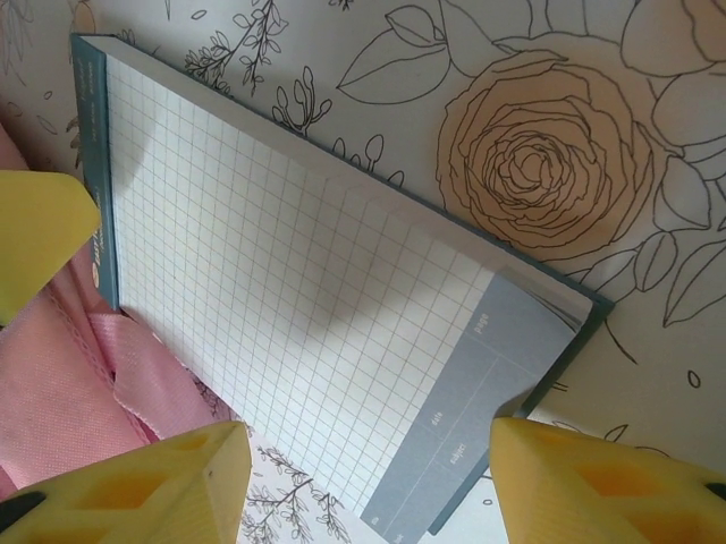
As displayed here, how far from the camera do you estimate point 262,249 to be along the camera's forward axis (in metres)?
0.110

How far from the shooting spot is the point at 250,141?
10.0 centimetres

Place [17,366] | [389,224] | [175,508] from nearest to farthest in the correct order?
[175,508] → [389,224] → [17,366]

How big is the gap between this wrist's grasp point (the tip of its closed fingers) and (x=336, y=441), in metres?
0.031

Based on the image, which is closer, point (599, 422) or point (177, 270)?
point (599, 422)

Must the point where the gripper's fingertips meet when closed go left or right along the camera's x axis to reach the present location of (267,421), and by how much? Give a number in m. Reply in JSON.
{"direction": "left", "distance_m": 0.031}

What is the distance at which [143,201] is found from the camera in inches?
5.10

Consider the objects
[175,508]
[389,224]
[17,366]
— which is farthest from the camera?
[17,366]

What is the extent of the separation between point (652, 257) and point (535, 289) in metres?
0.020

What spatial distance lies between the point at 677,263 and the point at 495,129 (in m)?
0.038

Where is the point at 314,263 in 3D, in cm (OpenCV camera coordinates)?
(-1.2, -0.2, 10.3)

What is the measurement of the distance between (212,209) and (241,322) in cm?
3.3

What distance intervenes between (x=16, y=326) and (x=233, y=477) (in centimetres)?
12.0

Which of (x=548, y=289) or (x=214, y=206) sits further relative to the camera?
(x=214, y=206)

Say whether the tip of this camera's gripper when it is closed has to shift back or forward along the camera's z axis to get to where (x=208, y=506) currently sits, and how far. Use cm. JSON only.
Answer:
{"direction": "back", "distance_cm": 2.2}

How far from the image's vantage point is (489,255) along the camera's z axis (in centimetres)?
8.3

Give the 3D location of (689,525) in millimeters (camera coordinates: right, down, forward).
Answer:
(43, 34, 58)

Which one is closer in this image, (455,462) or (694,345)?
(694,345)

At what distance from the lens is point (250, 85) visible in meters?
0.109

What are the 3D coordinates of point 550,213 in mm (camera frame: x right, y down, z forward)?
(34, -11, 81)

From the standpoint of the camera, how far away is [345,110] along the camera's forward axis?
0.097m

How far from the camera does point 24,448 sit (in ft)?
0.490

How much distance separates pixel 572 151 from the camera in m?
0.076

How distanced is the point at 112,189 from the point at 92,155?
1.2 cm

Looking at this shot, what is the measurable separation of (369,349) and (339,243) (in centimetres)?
2.6

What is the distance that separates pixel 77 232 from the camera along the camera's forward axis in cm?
11.0

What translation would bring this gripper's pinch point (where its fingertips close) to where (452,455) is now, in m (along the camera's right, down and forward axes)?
(0.019, 0.008, 0.011)
